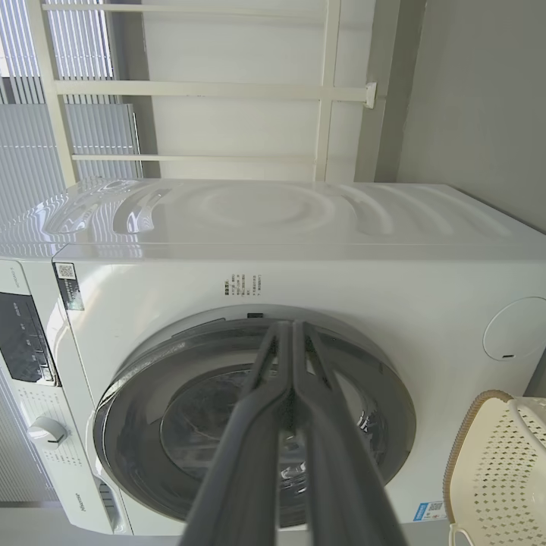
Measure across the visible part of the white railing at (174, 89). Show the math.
Physical span ≈ 86.7 cm
Edges: (44, 92), (375, 86)
Span in pixels = √((375 - 44)² + (92 - 86)²) = 331 px
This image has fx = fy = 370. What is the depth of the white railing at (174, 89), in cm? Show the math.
Depth = focal length × physical span / span in pixels = 370 × 86.7 / 331 = 96.9 cm
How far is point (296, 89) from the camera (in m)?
1.063
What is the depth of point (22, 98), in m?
1.043
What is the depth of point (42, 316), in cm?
43.0
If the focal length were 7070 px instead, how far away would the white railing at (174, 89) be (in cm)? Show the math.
Depth = focal length × physical span / span in pixels = 7070 × 86.7 / 331 = 1851.9 cm
